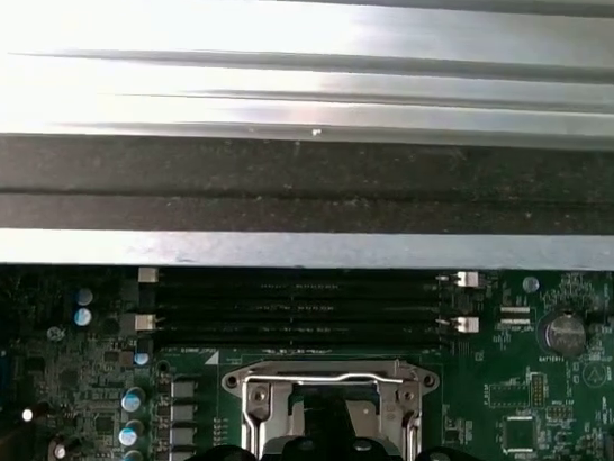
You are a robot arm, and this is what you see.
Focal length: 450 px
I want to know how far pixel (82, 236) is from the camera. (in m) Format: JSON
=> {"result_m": 0.062}
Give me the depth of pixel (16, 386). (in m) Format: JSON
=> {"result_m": 0.198}
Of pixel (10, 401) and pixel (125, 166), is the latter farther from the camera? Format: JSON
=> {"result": false}
